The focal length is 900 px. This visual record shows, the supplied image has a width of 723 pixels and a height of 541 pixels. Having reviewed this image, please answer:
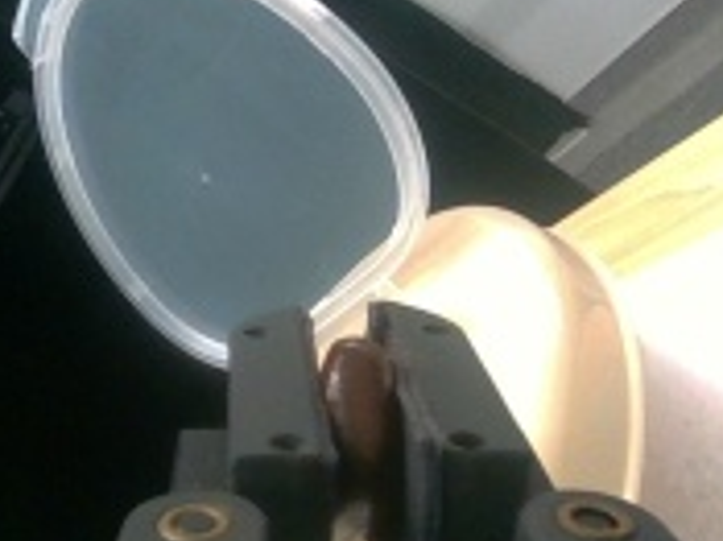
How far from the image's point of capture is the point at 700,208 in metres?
0.468

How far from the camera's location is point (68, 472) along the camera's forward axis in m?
1.234

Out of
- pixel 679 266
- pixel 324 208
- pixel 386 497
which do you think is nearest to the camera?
pixel 386 497

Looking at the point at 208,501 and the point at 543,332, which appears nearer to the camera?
the point at 208,501

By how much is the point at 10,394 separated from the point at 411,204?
1.146 metres

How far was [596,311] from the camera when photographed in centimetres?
19.9

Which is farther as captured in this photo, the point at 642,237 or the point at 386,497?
the point at 642,237

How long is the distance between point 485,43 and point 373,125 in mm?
1914

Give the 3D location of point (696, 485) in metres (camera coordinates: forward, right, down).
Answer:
(0.199, 0.071, 0.046)

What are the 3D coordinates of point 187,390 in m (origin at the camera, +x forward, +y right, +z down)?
(1.387, -0.275, 0.189)

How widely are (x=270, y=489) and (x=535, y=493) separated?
0.076ft

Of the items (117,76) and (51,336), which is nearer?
(117,76)

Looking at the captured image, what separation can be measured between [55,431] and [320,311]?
1.074m

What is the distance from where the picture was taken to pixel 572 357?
0.187 metres

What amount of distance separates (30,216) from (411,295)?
1237 mm

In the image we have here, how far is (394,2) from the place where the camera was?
199.7cm

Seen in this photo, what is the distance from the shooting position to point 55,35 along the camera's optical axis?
0.277 metres

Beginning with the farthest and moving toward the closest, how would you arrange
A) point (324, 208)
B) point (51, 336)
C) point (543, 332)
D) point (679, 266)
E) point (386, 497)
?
point (51, 336) → point (679, 266) → point (324, 208) → point (543, 332) → point (386, 497)

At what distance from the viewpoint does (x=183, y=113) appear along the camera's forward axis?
270 millimetres

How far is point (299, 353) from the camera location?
0.103 m

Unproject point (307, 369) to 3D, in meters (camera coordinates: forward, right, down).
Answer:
(0.097, -0.006, 0.011)

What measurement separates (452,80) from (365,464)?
207.1 centimetres

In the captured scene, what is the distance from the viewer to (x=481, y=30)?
203.9 cm
